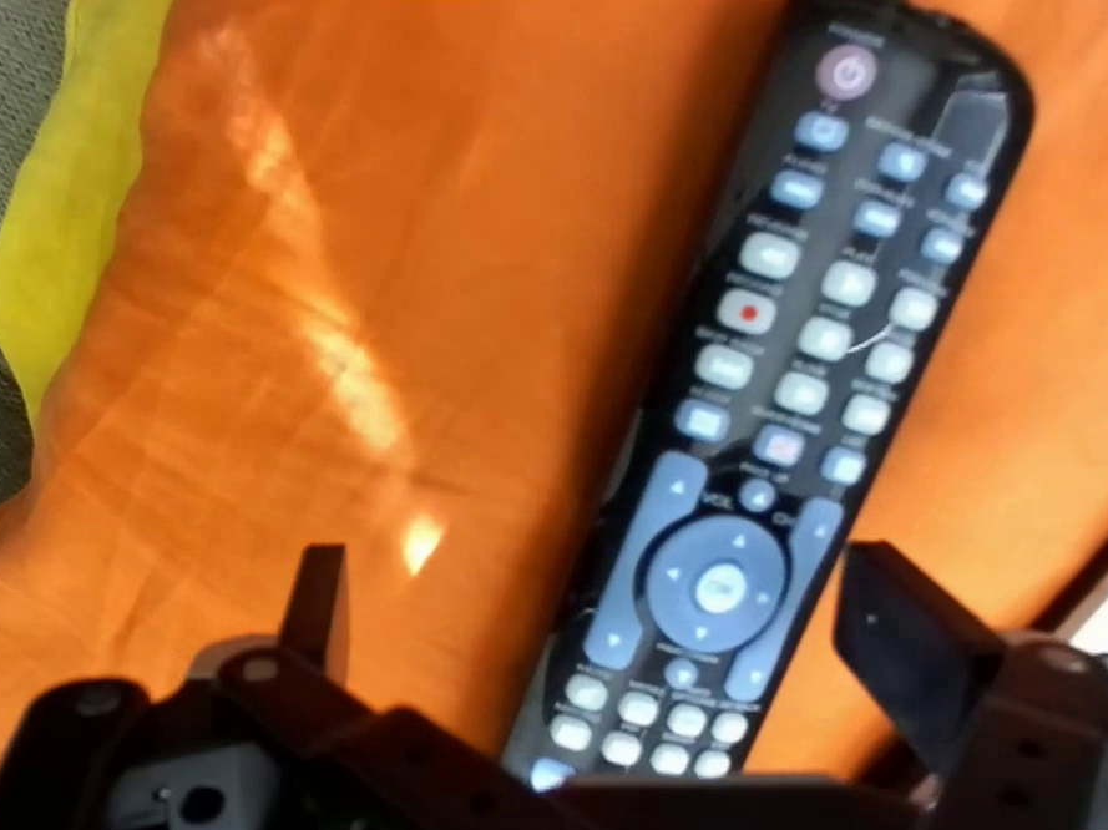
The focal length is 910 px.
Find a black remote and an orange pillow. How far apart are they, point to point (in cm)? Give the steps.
Black remote: pixel (763, 399), depth ≈ 15.6 cm
Orange pillow: pixel (433, 299), depth ≈ 17.3 cm
Gap in the image plane ≈ 5.9 cm
Depth gap = 17.3 - 15.6 = 1.7 cm
Total distance = √(gap in the image plane² + depth gap²) = √(5.9² + 1.7²) = 6.1 cm
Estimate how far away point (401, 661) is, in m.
0.195
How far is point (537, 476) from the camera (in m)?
0.182
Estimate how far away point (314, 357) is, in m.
0.180
